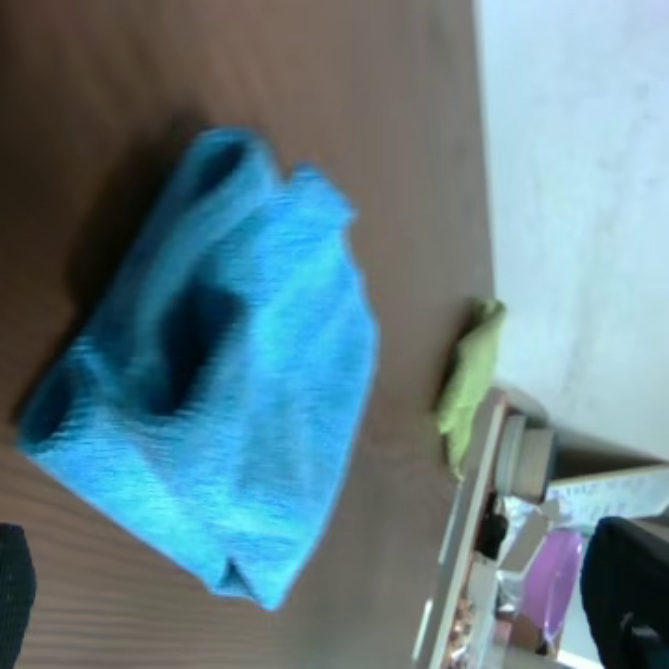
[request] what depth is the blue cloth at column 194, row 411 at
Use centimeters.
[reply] About 14.1 cm from the camera.
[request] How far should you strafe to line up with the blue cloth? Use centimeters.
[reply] 2.3 cm left.
